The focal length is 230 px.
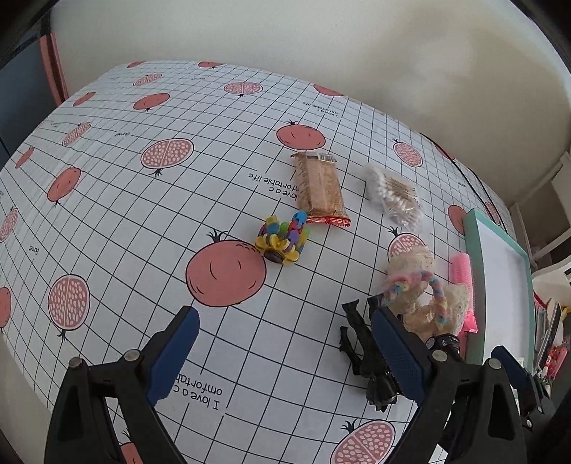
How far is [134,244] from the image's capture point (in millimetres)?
186

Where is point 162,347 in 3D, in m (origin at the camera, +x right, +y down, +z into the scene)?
(-0.048, 0.044, 0.070)

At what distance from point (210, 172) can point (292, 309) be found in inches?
6.85

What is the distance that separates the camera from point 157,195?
0.712 ft

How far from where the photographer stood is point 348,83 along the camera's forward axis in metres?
0.444

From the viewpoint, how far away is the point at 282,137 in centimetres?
29.6

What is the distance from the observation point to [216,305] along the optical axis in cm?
17.5

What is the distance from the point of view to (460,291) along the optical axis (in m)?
0.153

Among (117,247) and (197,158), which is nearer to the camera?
(117,247)

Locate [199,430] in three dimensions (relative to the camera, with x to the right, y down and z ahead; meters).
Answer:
(-0.070, 0.158, 0.118)

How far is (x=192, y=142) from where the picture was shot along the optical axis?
0.265m

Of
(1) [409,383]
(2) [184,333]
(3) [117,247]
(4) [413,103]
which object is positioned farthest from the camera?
(4) [413,103]

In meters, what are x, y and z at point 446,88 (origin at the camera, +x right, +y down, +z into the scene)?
(0.372, -0.342, 0.340)

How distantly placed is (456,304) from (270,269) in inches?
6.79

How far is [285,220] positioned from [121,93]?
0.489 meters

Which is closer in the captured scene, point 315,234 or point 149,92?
point 315,234

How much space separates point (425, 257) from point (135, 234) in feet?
0.943

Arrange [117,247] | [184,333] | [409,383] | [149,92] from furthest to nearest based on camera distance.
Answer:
[149,92] > [117,247] > [184,333] > [409,383]

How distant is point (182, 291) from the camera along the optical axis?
175mm

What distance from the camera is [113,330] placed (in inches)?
5.59

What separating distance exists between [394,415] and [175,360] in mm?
207

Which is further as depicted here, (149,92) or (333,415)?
(149,92)

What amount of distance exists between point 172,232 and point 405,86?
55.4 centimetres
